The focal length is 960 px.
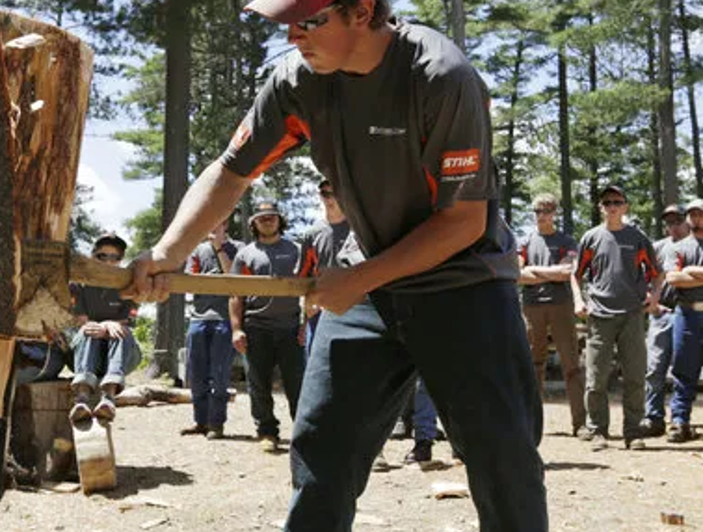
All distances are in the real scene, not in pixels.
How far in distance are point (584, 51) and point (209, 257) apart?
61.5 feet

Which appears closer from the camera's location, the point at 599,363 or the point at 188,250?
the point at 188,250

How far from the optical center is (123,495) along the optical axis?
6.52 metres

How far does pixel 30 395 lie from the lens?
6889 mm

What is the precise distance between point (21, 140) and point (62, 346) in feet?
16.6

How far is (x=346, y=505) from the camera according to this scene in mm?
2885

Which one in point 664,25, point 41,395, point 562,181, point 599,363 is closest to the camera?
point 41,395

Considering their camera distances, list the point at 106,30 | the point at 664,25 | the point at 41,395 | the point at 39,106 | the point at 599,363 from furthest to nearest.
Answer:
the point at 664,25 > the point at 106,30 > the point at 599,363 > the point at 41,395 > the point at 39,106

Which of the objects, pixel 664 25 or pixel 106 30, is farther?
pixel 664 25

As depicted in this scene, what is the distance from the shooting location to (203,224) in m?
2.96

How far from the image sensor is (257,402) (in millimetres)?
9013

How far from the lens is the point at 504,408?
2.72 metres

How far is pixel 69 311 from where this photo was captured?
2.41 metres

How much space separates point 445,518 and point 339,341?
2955mm

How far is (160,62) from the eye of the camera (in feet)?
85.3

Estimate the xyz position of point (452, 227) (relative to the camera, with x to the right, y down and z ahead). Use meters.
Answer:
(0.27, -0.10, 2.66)

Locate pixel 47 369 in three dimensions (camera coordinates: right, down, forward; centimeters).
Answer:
(-229, 78, 714)

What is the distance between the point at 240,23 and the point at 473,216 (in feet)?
73.3

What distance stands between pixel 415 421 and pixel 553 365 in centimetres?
1108

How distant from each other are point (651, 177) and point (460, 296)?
3340 centimetres

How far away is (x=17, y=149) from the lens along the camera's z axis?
2.34 meters

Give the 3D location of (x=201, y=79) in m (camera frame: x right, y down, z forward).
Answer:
(-3.96, -4.91, 25.70)
